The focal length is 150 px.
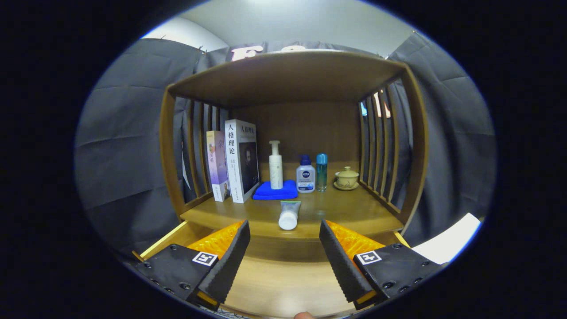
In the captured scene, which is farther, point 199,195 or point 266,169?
point 266,169

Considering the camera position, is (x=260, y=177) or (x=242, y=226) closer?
(x=242, y=226)

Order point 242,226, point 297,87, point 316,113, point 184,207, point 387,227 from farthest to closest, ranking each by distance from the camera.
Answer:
point 316,113, point 297,87, point 184,207, point 387,227, point 242,226

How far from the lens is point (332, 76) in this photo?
28.3 centimetres

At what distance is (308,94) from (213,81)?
0.30m

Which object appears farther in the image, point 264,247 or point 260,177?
point 260,177

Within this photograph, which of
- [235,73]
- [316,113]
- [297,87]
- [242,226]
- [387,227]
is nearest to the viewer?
[242,226]

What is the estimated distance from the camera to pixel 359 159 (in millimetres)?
519

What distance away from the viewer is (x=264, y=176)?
0.57 metres

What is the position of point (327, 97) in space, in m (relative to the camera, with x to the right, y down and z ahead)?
(0.142, -0.276, 0.450)

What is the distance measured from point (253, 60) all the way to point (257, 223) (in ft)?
1.27

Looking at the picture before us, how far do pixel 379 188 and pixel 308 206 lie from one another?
216 millimetres

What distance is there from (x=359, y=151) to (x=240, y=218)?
0.49 m

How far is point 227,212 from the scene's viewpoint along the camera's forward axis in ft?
1.08

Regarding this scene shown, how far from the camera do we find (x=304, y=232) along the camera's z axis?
252mm

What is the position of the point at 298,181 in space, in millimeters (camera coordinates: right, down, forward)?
(35, 58, 455)

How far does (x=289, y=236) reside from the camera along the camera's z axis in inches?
9.45

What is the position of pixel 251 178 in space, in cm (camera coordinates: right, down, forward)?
(-11.6, 4.8, 45.5)

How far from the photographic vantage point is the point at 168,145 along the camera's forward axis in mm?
255

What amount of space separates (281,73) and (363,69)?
0.628ft

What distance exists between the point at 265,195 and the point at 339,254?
0.35m

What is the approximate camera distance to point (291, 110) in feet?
1.72

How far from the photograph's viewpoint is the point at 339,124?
1.675 feet
